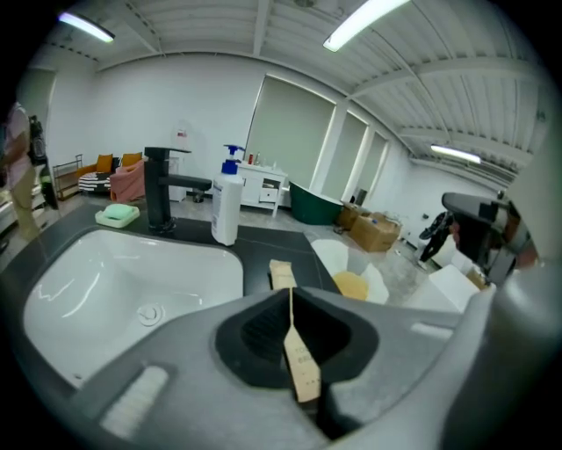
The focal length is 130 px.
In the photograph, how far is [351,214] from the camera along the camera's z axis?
248.0cm

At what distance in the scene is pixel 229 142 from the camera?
2.029 meters

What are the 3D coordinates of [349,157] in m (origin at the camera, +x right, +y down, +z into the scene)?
(1.501, -1.555, 2.785)

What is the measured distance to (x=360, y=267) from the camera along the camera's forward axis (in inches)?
47.61

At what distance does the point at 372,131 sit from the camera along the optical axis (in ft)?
8.130

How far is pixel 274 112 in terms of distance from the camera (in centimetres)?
200.8

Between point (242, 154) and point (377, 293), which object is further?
point (242, 154)

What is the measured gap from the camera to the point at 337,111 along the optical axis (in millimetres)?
2157

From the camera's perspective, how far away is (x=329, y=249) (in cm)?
128.1

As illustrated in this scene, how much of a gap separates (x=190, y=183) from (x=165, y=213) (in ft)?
0.348

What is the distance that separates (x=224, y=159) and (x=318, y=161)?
1903 millimetres

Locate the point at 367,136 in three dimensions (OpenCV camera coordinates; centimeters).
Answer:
(193.2, -207.1, 254.6)

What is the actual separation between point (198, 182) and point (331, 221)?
9.007 feet

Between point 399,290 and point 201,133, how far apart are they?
154.69 inches

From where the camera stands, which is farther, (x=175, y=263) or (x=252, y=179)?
(x=252, y=179)

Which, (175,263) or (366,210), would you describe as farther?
(366,210)

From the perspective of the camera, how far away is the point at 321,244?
1.283 m
